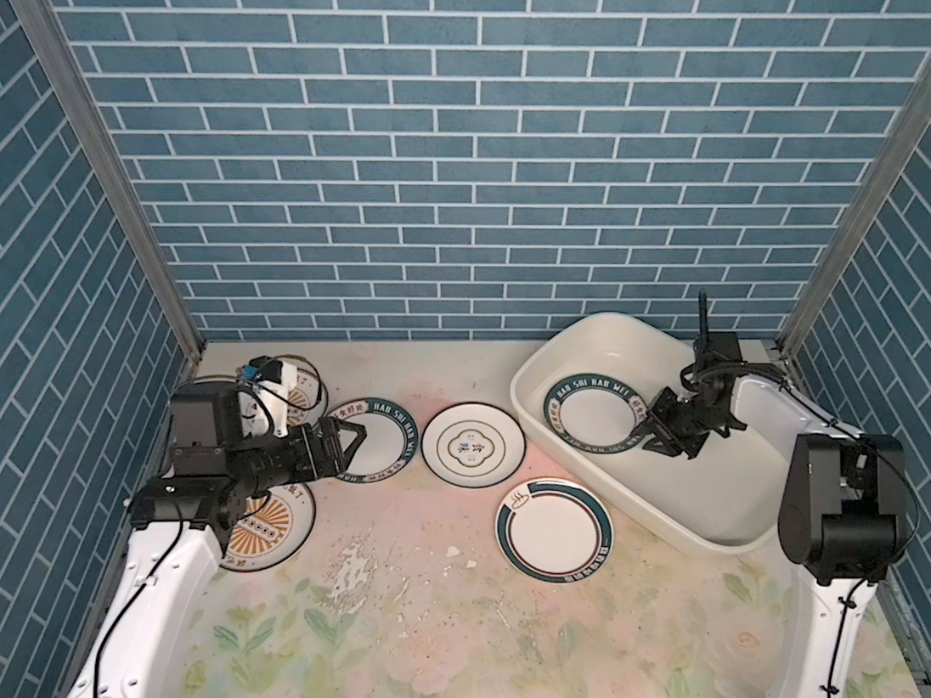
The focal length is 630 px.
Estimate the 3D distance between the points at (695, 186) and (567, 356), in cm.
35.1
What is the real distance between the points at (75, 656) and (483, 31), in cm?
103.9
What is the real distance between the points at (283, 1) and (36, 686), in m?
0.95
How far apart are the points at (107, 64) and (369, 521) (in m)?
0.75
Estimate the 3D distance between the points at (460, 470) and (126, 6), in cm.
79.7
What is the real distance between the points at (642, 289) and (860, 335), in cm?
37.0
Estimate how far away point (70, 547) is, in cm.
88.4
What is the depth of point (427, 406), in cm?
113.0
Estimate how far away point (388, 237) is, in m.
1.09
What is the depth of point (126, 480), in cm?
104.3
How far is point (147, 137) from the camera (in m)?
0.94
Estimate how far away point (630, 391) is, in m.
1.13
